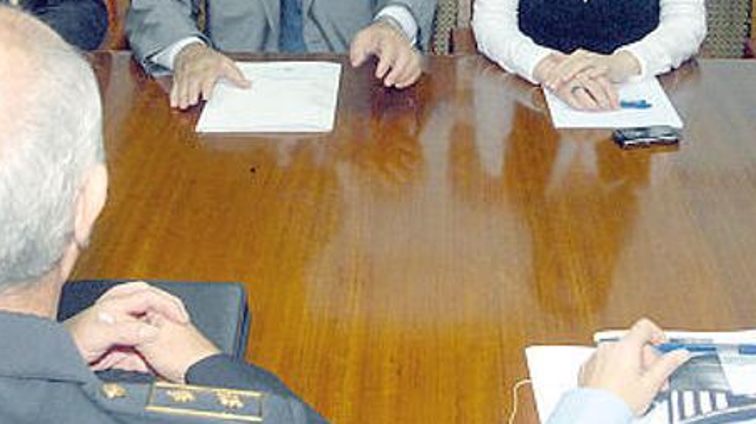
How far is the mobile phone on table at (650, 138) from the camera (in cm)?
197.0
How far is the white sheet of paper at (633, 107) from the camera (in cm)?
207.6
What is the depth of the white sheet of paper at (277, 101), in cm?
213.1
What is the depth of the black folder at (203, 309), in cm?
143.1
